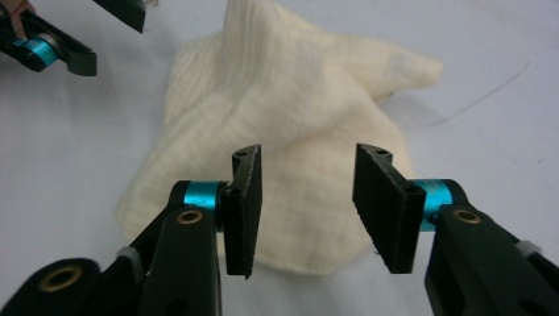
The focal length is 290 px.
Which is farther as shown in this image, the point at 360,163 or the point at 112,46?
the point at 112,46

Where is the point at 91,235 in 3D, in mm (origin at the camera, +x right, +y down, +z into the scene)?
(-106, 44, 161)

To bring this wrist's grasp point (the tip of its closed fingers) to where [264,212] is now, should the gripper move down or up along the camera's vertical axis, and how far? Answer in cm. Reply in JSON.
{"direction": "down", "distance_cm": 2.5}

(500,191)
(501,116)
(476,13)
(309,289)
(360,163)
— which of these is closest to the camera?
(360,163)

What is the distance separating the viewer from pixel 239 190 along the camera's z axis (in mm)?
76

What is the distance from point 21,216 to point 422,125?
0.256 meters

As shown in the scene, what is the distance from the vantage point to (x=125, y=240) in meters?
0.156

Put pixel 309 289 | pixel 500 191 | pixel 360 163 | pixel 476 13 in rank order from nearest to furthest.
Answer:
1. pixel 360 163
2. pixel 309 289
3. pixel 500 191
4. pixel 476 13

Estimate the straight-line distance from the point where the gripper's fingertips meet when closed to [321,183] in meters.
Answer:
0.057

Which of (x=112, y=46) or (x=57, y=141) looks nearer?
(x=57, y=141)

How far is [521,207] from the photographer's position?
0.507 ft

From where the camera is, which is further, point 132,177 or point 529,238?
point 132,177

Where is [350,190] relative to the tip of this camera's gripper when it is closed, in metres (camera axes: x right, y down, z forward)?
(0.032, 0.012, 0.053)

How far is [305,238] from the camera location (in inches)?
5.98

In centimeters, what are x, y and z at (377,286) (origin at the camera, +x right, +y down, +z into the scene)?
(4.7, 6.2, 13.7)

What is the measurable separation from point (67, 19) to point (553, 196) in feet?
1.417

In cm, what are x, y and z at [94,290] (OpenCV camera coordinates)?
(-3.2, 2.3, 5.0)

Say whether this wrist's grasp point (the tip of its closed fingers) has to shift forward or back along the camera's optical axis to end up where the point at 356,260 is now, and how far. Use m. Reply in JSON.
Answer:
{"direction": "forward", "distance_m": 0.032}

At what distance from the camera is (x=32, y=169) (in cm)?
19.0

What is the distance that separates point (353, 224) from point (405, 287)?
0.124 ft

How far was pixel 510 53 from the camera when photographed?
0.225 metres

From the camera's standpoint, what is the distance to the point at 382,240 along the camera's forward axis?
0.268 feet

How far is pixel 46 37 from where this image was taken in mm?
187

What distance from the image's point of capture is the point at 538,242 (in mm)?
144

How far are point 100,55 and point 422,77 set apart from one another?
0.882 ft

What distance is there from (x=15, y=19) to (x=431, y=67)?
27.5 cm

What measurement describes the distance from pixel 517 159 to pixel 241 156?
6.77 inches
